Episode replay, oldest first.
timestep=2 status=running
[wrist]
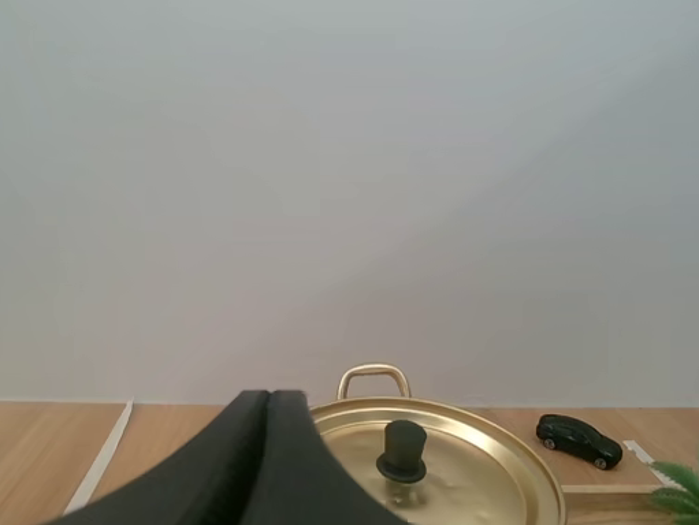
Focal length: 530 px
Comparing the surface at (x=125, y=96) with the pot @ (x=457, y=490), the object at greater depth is the surface at (x=125, y=96).
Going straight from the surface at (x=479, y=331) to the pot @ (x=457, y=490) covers 23.3 cm.
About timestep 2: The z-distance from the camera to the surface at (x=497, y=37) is 43.4 cm.
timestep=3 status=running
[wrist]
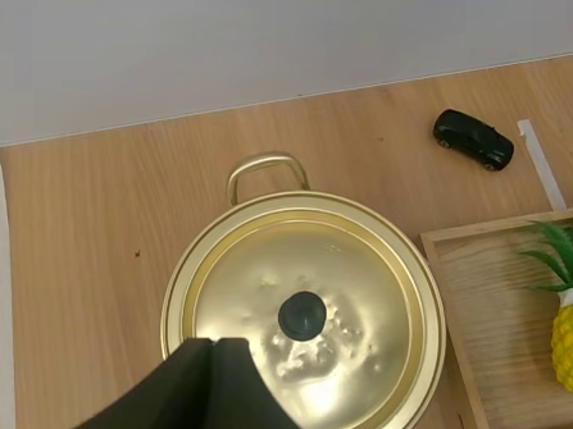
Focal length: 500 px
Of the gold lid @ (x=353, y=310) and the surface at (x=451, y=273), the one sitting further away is the surface at (x=451, y=273).
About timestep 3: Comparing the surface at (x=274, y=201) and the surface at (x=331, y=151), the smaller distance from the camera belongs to the surface at (x=274, y=201).
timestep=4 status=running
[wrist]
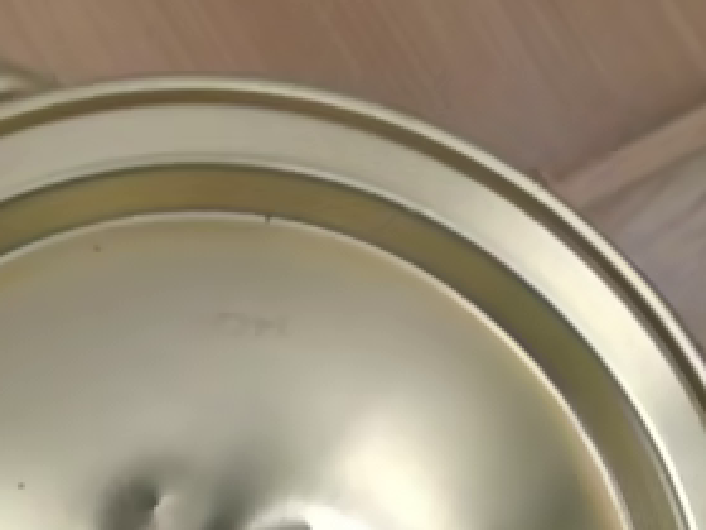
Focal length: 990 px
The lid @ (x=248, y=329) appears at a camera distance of 15.1 cm.
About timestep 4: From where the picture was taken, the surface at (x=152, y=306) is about 15.0 cm away.
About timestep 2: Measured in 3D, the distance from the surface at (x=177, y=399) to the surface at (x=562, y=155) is 41.3 cm.
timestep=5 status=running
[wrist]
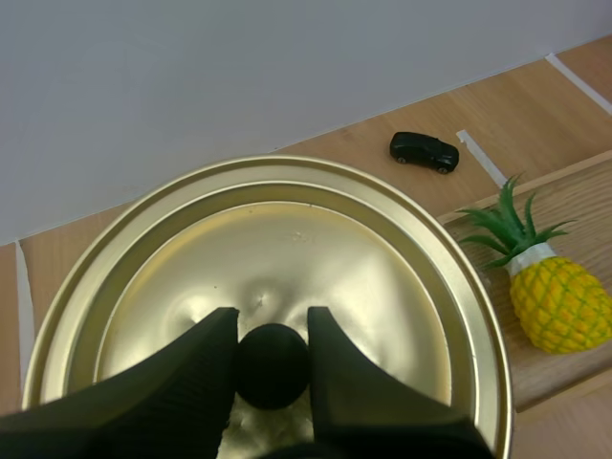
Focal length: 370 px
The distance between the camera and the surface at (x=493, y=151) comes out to 38.1 cm.
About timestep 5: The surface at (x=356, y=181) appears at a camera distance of 16.1 cm.
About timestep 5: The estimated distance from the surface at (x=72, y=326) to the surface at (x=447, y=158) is 32.9 cm.
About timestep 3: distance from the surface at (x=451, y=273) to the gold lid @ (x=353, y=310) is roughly 11.7 cm
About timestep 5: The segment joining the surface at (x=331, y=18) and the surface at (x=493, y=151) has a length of 21.2 cm.
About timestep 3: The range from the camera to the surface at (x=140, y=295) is 37.5 cm.
